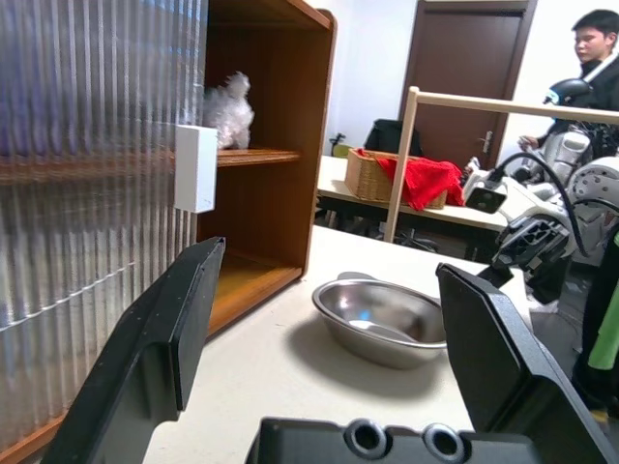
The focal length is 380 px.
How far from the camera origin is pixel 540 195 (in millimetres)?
424

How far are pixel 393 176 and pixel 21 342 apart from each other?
91.2 centimetres

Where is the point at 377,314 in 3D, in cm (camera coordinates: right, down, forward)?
(7.6, 9.3, 42.9)

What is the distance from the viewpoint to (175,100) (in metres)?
0.259

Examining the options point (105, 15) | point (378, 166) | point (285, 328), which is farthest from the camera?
point (378, 166)

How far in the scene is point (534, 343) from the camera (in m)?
0.075

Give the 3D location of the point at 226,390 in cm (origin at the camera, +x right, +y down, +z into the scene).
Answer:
(-6.6, 12.7, 30.3)

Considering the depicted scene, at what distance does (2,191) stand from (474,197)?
0.418 metres

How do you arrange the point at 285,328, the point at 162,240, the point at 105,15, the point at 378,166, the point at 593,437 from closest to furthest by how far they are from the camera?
the point at 593,437
the point at 105,15
the point at 162,240
the point at 285,328
the point at 378,166

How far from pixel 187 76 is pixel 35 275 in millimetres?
158

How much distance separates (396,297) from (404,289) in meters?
0.013

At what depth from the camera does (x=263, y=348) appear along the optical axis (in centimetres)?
36.4

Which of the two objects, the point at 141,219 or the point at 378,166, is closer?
the point at 141,219

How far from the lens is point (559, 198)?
41.3 cm

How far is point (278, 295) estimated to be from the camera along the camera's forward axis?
468mm

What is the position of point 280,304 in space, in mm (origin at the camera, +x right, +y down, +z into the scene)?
(-35, 85, 446)

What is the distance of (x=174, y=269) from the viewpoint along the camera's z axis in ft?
0.276

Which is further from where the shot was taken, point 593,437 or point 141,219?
point 141,219

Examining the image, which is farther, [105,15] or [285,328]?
[285,328]

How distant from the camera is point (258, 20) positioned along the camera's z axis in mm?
414

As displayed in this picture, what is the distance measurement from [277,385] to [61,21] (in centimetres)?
28.4

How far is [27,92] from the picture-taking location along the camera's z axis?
0.179 metres

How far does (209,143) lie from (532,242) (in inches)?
13.14
